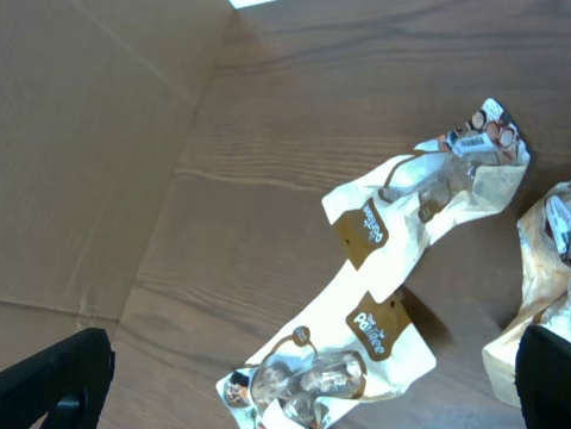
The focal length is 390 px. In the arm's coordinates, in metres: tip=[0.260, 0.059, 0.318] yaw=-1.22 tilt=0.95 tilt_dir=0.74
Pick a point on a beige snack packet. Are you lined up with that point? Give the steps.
Beige snack packet: at (443, 185)
Where the gripper would land if it went straight down: (452, 370)
Offset right in the picture ~ 0.020 m, ignoring height (the point only appears left of the landing spot because of the viewpoint)
Offset up in the picture ~ 0.177 m
Picture right, in the arm's axes = (cos(yaw), sin(yaw)) = (cos(-1.22), sin(-1.22)) = (0.344, -0.939)
Picture up, in the arm's axes = (-sin(yaw), cos(yaw)) = (0.939, 0.344)
Move = offset right * picture right + offset up * picture up = 0.020 * (0.344, -0.939) + 0.177 * (0.939, 0.344) = (0.173, 0.042) m
Target = tip + move = (0.260, 0.059) + (0.173, 0.042) = (0.433, 0.101) m
Distance to move = sqrt(0.173**2 + 0.042**2) = 0.178 m
Lined up (within 0.02 m)? 0.178 >= 0.02, so no
